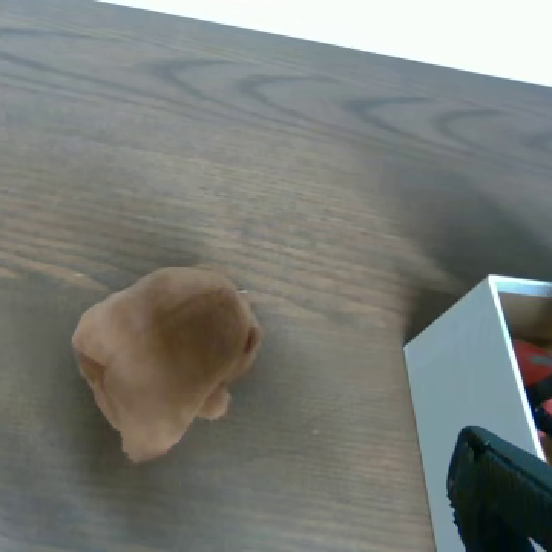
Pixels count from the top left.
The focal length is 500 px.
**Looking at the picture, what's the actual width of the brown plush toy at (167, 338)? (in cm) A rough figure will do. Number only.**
10

